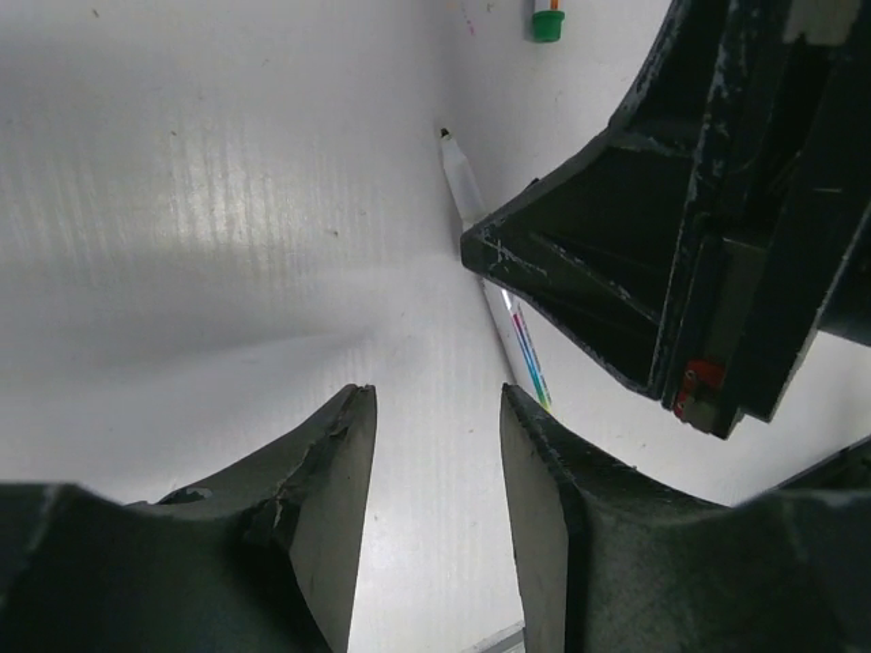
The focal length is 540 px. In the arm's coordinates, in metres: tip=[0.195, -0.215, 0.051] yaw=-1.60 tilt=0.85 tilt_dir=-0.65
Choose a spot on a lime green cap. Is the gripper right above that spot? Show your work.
Lime green cap: pixel (546, 21)
Going straight down, the gripper lands at: (379, 366)
Error right in the picture ≈ 0.056 m
Error up in the picture ≈ 0.112 m
Picture right, in the arm's axes = (cos(yaw), sin(yaw)) = (cos(-1.60), sin(-1.60)) = (-0.029, -1.000)
Picture up, in the arm's axes = (-sin(yaw), cos(yaw)) = (1.000, -0.029)
Move = error right * picture right + error up * picture up = 0.056 * (-0.029, -1.000) + 0.112 * (1.000, -0.029) = (0.110, -0.059) m
New position = tip + move = (0.195, -0.215) + (0.110, -0.059) = (0.305, -0.274) m
Distance to move = sqrt(0.110^2 + (-0.059)^2) = 0.125 m
Lined up (within 0.02 m)? 0.125 >= 0.02, so no
